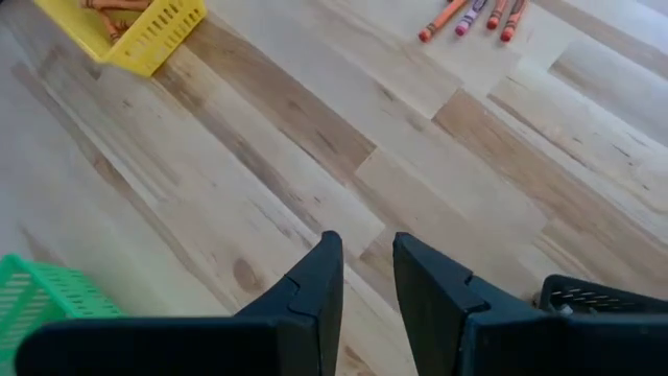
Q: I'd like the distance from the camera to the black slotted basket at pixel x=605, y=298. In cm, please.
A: 19.3 centimetres
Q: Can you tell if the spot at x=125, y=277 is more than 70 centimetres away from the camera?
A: no
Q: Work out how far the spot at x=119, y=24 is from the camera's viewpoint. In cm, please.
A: 34.4 centimetres
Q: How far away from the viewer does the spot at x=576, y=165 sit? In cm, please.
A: 25.4 centimetres
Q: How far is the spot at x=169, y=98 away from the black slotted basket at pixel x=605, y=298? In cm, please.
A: 37.7 centimetres
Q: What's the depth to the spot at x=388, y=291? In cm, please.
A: 26.1 centimetres
